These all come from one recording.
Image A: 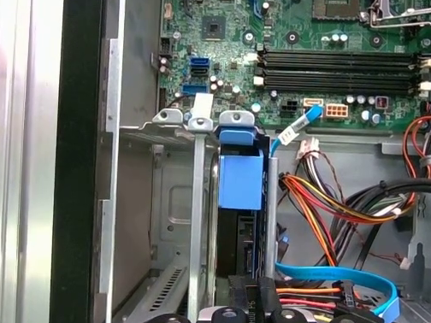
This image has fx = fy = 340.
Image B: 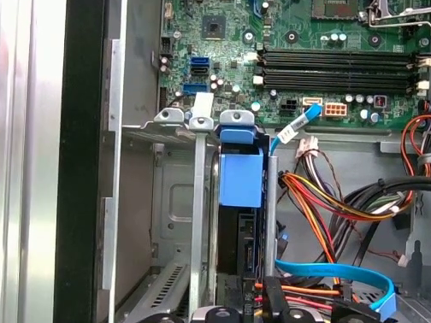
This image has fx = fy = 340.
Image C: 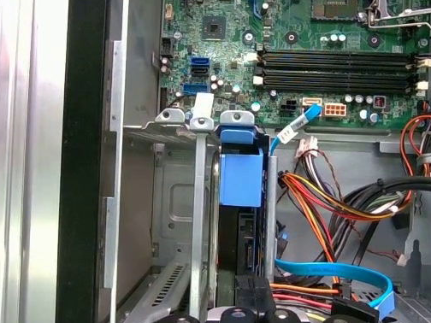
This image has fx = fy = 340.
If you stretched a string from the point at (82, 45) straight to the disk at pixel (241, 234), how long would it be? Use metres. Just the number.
0.12
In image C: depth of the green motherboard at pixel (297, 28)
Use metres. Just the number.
0.31
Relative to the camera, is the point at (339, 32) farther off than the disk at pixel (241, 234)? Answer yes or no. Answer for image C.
Yes.
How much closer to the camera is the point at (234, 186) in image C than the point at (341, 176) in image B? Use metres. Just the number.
0.14
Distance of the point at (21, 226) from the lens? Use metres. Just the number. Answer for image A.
0.35
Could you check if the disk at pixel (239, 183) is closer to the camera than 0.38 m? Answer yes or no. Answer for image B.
Yes.
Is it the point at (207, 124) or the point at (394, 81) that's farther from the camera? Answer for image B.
point at (394, 81)
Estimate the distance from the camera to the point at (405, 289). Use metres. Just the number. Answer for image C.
0.31
